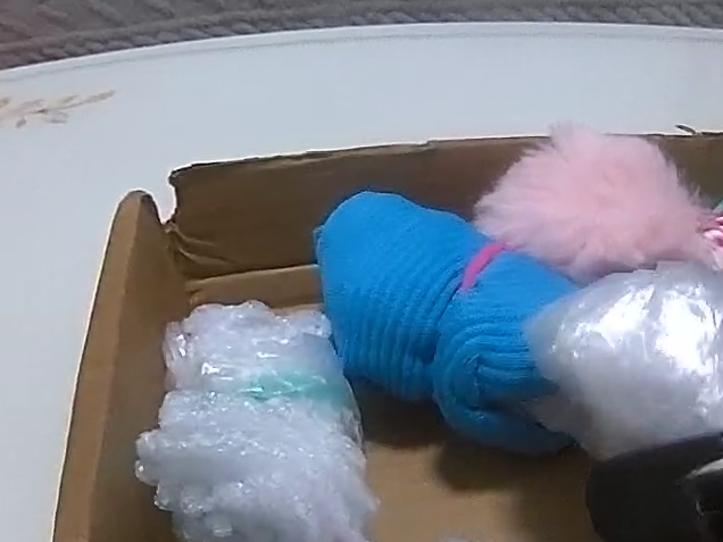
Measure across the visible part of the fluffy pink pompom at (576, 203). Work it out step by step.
Physical size ≈ 5.9 cm
Edges: (493, 188), (703, 226)
Apparent size = √((703 - 493)² + (226 - 188)²) = 213 px
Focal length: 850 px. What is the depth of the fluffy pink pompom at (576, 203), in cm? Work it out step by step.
Depth = focal length · physical size / apparent size = 850 · 5.9 / 213 = 23.5 cm
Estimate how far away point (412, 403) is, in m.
0.227
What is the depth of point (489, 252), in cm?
20.5
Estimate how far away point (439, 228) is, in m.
0.214
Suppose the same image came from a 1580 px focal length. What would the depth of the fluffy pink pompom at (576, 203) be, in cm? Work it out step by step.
Depth = focal length · physical size / apparent size = 1580 · 5.9 / 213 = 43.8 cm
